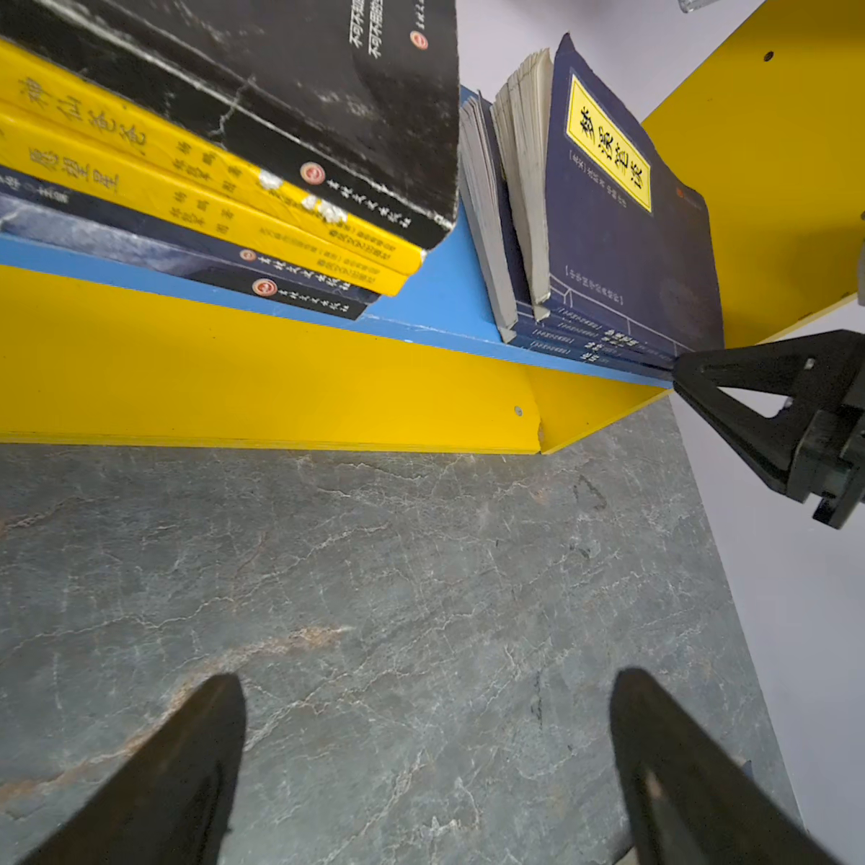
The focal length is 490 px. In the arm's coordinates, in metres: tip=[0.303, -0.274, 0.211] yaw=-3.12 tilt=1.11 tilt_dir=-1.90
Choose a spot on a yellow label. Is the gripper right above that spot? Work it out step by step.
Yellow label: at (595, 133)
Going straight down, the gripper lands at: (177, 727)
Error right in the image ≈ 0.096 m
Error up in the image ≈ 0.245 m
Image right, in the arm's axes = (cos(yaw), sin(yaw)) = (cos(-3.12), sin(-3.12)) = (-1.000, -0.022)
Image up, in the arm's axes = (-sin(yaw), cos(yaw)) = (0.022, -1.000)
Move = error right × image right + error up × image up = 0.096 × (-1.000, -0.022) + 0.245 × (0.022, -1.000) = (-0.091, -0.247) m
Goal = tip + move = (0.303, -0.274) + (-0.091, -0.247) = (0.212, -0.521) m
Length of the move = √((-0.091)² + (-0.247)²) = 0.263 m
Lined up (within 0.02 m)? 0.263 ≥ 0.02, so no
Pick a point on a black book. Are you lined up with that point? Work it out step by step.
Black book: at (316, 85)
Going straight down, the gripper lands at: (177, 727)
Error right in the image ≈ -0.045 m (measured in the arm's xy plane; from this camera angle, the point appears right of the landing spot)
Error up in the image ≈ 0.131 m
Image right, in the arm's axes = (cos(yaw), sin(yaw)) = (cos(-3.12), sin(-3.12)) = (-1.000, -0.022)
Image up, in the arm's axes = (-sin(yaw), cos(yaw)) = (0.022, -1.000)
Move = error right × image right + error up × image up = -0.045 × (-1.000, -0.022) + 0.131 × (0.022, -1.000) = (0.048, -0.130) m
Goal = tip + move = (0.303, -0.274) + (0.048, -0.130) = (0.351, -0.404) m
Length of the move = √(0.048² + (-0.130)²) = 0.139 m
Lined up (within 0.02 m)? 0.139 ≥ 0.02, so no
